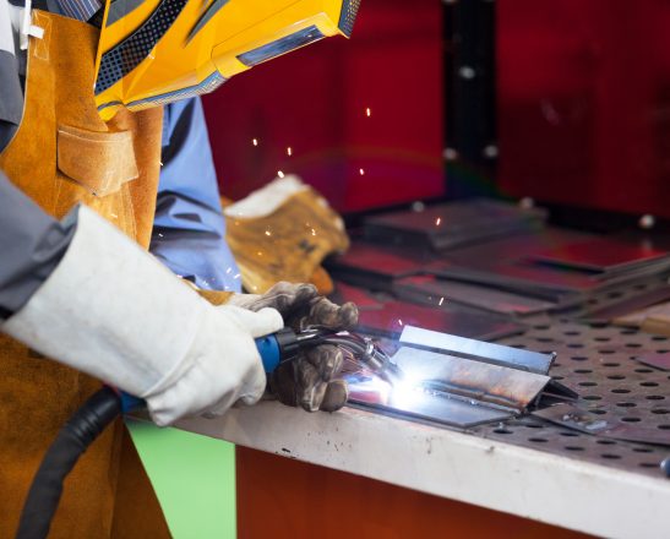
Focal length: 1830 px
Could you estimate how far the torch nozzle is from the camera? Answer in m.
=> 2.11 m
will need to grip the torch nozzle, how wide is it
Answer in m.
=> 0.03 m
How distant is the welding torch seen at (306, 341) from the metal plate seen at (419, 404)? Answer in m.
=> 0.16 m
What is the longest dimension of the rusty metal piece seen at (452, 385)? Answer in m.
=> 0.24 m
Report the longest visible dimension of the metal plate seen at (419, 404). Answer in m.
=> 0.19 m
